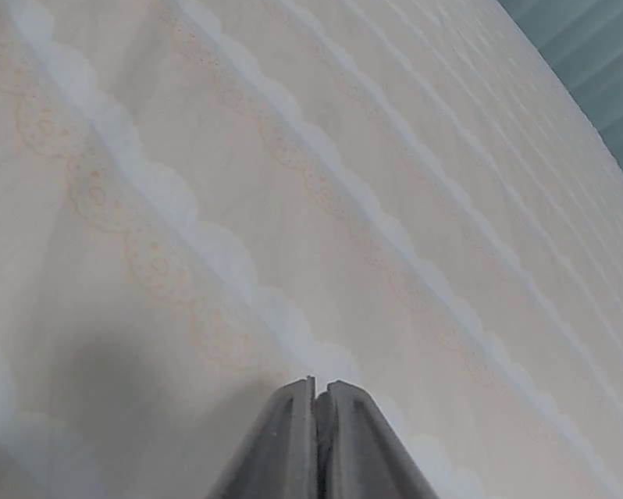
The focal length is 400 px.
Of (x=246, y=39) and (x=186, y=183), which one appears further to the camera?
(x=246, y=39)

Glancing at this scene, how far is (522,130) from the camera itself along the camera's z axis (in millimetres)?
405

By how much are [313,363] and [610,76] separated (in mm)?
1494

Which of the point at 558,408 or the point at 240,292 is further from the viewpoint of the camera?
the point at 558,408

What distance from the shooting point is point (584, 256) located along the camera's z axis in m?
0.368

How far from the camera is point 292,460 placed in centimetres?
7.1

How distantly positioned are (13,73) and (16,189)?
4.2cm

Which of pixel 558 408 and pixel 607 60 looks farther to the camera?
pixel 607 60

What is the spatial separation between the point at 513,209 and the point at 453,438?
197 millimetres

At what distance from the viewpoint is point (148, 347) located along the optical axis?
10.9 centimetres

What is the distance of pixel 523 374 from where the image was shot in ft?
0.705

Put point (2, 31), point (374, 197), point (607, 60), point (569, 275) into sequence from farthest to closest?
point (607, 60) > point (569, 275) > point (374, 197) > point (2, 31)

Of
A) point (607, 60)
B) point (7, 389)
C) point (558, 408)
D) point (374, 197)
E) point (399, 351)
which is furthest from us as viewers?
point (607, 60)

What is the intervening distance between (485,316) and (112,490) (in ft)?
0.627

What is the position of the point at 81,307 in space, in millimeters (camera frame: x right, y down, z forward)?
(-61, 17, 101)

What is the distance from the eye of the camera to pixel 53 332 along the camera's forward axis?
0.094 metres

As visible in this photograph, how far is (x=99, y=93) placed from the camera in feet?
0.404

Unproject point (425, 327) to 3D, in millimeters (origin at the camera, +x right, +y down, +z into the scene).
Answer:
(51, 36, 181)

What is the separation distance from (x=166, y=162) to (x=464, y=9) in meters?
0.563

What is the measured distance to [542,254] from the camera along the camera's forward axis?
29.7 centimetres

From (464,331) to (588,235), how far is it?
319 mm

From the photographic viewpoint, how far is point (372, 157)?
205 mm

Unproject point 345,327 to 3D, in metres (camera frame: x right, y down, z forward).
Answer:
(0.013, 0.030, 0.153)
